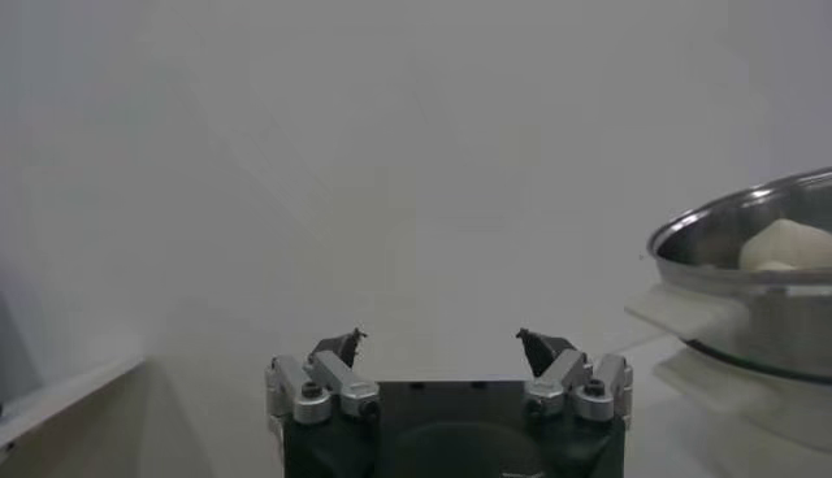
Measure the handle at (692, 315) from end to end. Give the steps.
True size ≈ 7.5 cm
Edge pixels: (633, 302), (735, 325)
Size in the image = √((735 − 633)² + (325 − 302)²) = 105 px
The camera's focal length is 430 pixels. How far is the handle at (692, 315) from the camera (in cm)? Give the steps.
Distance from the camera = focal length × true size ÷ size in the image = 430 × 7.5 ÷ 105 = 30.7 cm
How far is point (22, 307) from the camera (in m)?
0.631
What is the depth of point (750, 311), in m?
0.275
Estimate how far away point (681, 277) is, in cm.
32.4
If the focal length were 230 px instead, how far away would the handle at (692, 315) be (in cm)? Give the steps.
Distance from the camera = focal length × true size ÷ size in the image = 230 × 7.5 ÷ 105 = 16.4 cm
